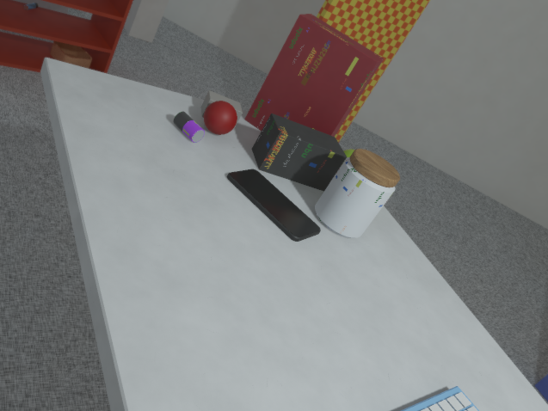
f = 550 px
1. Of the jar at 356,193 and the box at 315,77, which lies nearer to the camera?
The jar.
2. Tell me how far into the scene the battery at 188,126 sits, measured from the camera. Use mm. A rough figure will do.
About 862 mm.
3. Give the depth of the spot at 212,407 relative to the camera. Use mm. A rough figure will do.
About 484 mm.
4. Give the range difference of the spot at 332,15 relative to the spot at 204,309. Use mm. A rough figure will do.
About 1415 mm.
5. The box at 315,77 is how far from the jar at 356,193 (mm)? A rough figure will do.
About 263 mm.
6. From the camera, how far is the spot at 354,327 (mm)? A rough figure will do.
About 687 mm.
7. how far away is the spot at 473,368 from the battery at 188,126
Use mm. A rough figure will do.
About 532 mm.
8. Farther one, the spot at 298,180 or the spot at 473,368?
The spot at 298,180.
